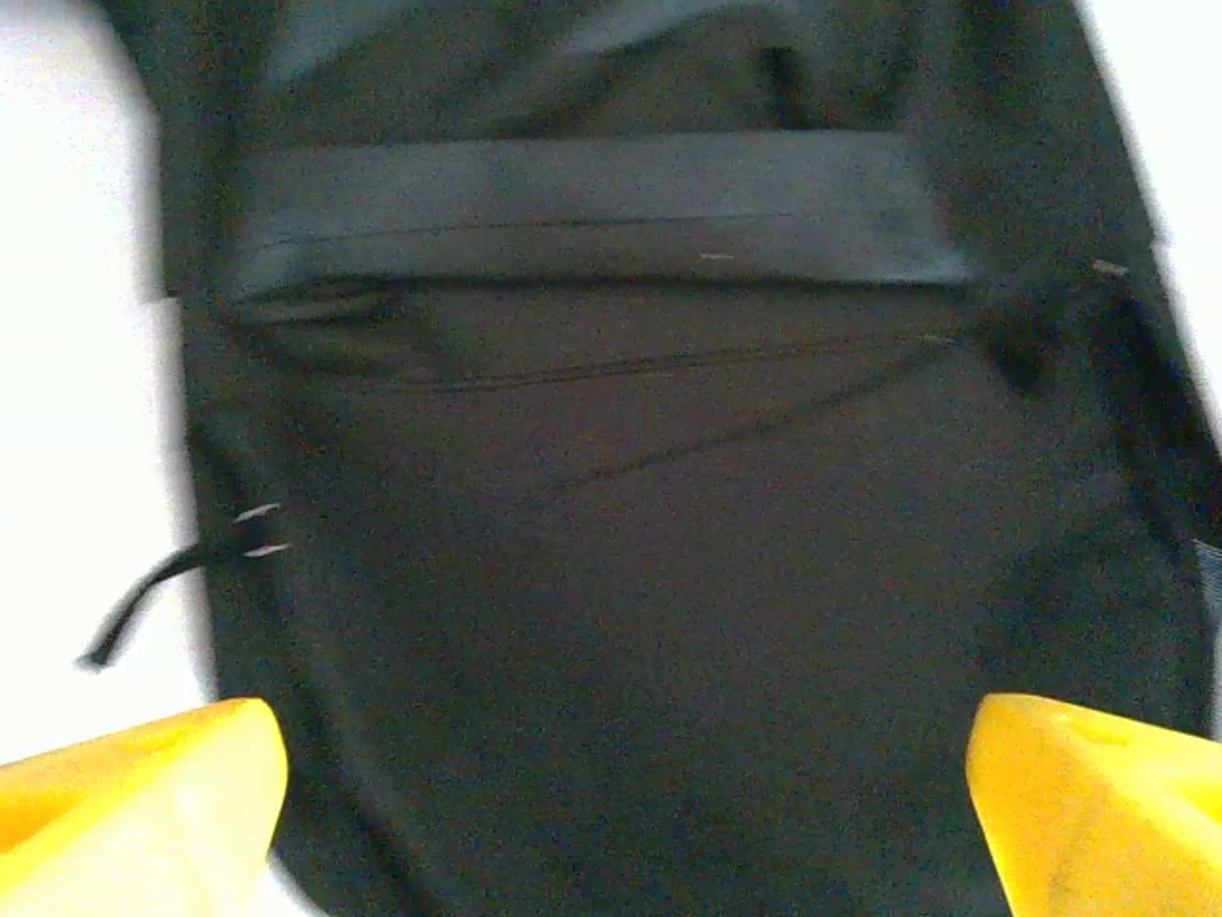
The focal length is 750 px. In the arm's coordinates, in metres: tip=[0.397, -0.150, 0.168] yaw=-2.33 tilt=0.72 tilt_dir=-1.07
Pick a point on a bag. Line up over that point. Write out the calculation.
Bag: pixel (694, 405)
Going straight down, the gripper lands at: (510, 682)
Gap right in the image ≈ 0.053 m
Gap up in the image ≈ 0.081 m
Image right, in the arm's axes = (cos(yaw), sin(yaw)) = (cos(-2.33), sin(-2.33)) = (-0.688, -0.725)
Image up, in the arm's axes = (-sin(yaw), cos(yaw)) = (0.725, -0.688)
Move = gap right × image right + gap up × image up = 0.053 × (-0.688, -0.725) + 0.081 × (0.725, -0.688) = (0.022, -0.094) m
Goal = tip + move = (0.397, -0.150) + (0.022, -0.094) = (0.419, -0.244) m
Distance to move = √(0.022² + (-0.094)²) = 0.097 m
Lined up already (within 0.02 m)? 0.097 ≥ 0.02, so no
